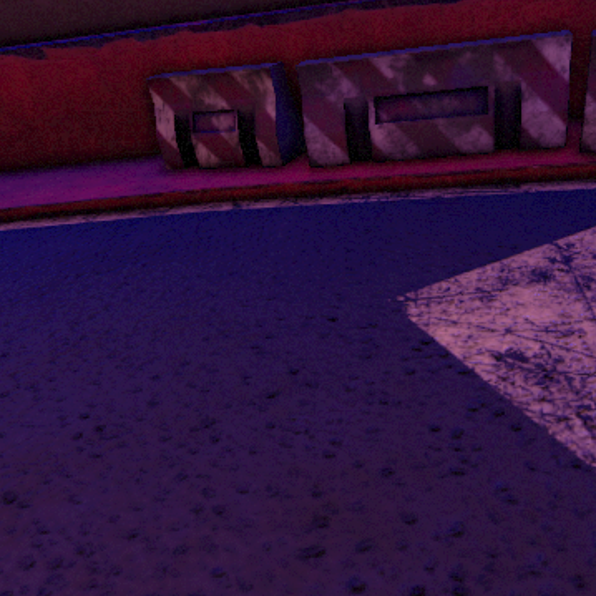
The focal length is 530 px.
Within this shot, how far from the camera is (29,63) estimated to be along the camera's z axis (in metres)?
7.22

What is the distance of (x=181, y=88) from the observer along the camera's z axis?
20.4 ft

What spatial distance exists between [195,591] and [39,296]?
3179mm

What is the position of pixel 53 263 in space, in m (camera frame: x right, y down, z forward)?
(-2.00, -0.23, 4.96)

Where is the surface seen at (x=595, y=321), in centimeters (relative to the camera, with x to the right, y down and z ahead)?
(160, 12, 267)

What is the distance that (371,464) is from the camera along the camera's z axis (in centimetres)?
211

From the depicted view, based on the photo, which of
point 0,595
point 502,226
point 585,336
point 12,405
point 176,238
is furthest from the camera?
point 176,238

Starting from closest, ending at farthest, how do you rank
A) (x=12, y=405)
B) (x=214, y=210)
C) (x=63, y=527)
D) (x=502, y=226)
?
(x=63, y=527) < (x=12, y=405) < (x=502, y=226) < (x=214, y=210)

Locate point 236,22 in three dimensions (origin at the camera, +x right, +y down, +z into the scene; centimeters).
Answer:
(-58, -289, 651)

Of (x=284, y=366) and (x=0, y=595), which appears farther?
(x=284, y=366)

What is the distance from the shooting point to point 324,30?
6.25m

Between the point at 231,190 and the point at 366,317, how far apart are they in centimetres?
288

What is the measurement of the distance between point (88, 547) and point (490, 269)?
2.72 meters

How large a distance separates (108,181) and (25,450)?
4405 mm

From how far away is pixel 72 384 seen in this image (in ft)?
10.3

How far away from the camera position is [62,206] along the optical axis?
6.10 m

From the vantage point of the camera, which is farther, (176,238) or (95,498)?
(176,238)

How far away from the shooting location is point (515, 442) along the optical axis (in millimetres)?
2033

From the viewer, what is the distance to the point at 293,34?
637cm

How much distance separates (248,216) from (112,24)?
3.69 metres

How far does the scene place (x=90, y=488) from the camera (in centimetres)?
235

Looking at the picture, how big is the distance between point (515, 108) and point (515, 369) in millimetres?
3453
